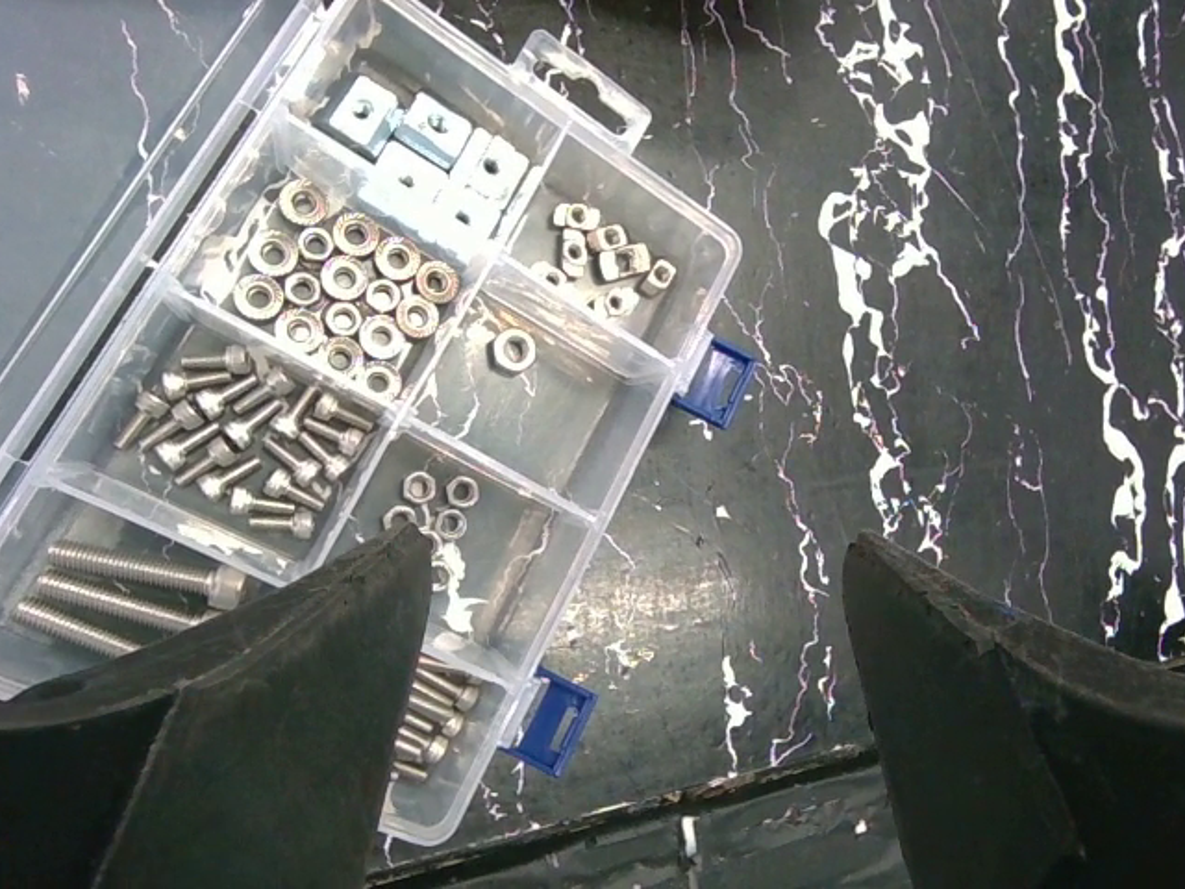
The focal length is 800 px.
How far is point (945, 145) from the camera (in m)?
0.332
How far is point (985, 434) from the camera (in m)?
0.339
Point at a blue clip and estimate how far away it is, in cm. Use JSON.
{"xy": [548, 739], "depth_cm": 23.8}
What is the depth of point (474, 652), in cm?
23.3
